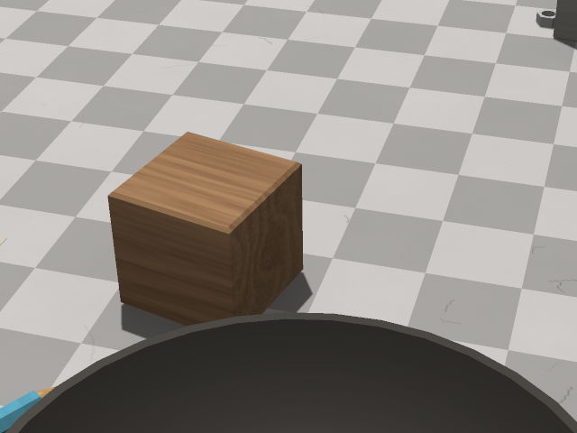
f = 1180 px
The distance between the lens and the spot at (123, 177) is 45.3 cm.
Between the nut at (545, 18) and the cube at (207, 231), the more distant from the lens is the nut.
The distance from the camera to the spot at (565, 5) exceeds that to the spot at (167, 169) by 16.3 cm.
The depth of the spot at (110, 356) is 31.4 cm.
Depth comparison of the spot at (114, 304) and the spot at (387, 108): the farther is the spot at (387, 108).
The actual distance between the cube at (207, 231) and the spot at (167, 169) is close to 3.4 cm.
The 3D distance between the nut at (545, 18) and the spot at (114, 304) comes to 27.3 cm.
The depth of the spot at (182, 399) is 32.1 cm.
